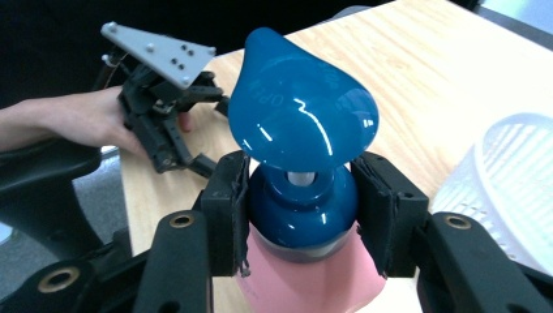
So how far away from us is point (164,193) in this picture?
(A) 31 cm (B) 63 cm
(A) 31 cm
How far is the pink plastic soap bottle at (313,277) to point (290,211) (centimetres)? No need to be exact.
3 cm.
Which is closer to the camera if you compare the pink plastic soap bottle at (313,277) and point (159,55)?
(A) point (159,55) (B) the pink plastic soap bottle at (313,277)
(B) the pink plastic soap bottle at (313,277)
